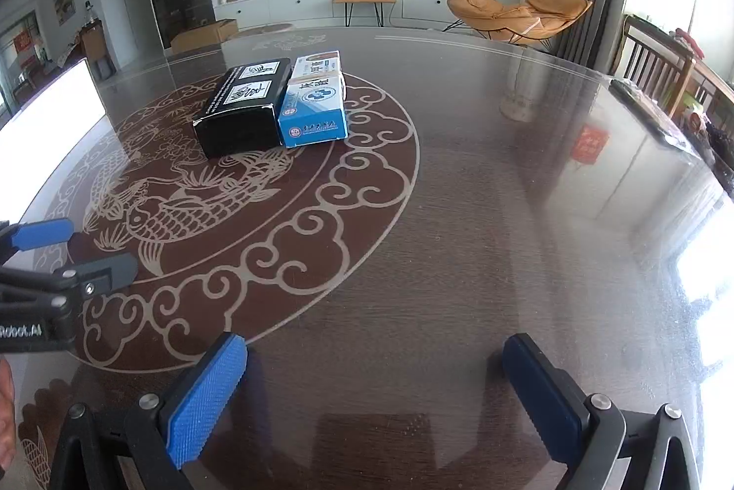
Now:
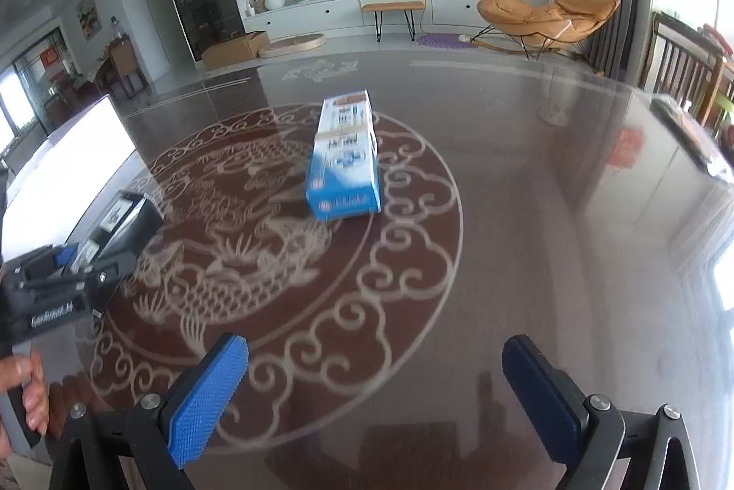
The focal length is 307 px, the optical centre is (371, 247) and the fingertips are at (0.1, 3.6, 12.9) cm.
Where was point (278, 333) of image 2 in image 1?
[235, 244]
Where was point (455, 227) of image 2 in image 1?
[412, 154]
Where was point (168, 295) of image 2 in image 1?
[129, 225]
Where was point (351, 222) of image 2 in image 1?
[313, 149]
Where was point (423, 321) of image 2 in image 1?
[381, 227]
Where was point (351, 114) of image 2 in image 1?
[323, 66]
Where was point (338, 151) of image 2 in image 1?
[310, 89]
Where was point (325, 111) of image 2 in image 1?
[298, 65]
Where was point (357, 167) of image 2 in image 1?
[328, 99]
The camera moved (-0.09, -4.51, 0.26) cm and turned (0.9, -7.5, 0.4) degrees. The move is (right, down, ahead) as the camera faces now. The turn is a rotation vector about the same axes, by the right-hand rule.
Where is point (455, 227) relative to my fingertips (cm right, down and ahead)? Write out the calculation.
Match in image 1: (412, 154)
Lens distortion: small
With the camera's turn undone = (412, 154) rotated by (-0.9, 7.5, -0.4) degrees = (453, 156)
Disparity in y = 156 - 227 = -71 px
Pixels from centre = 156 - 247 = -91 px
Depth = (focal length * move down - pixels from centre * move ahead) / disparity = (307 * (-4.51) - (-91) * 0.26) / (-71) = (-1384.57 - (-23.66)) / (-71) = -1360.91 / (-71) = 19.2 cm
Right of the camera: about 5.4 cm
Down from the camera: about -1.3 cm
From the fingertips = (right, down, depth) - fingertips = (5.4, -1.3, 19.2) - (0.1, 3.6, 12.9) = (5.3, -4.9, 6.3) cm
Would closing now pinch that exact spot? no
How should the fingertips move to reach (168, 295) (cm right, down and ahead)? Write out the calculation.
Match in image 1: (129, 225)
Lens distortion: too large to triangulate
Estimated depth: about 17.9 cm
Right of the camera: about -14.3 cm
Down from the camera: about 3.4 cm
From the fingertips = (right, down, depth) - fingertips = (-14.3, 3.4, 17.9) - (0.1, 3.6, 12.9) = (-14.4, -0.2, 5.0) cm
Would closing now pinch that exact spot? no
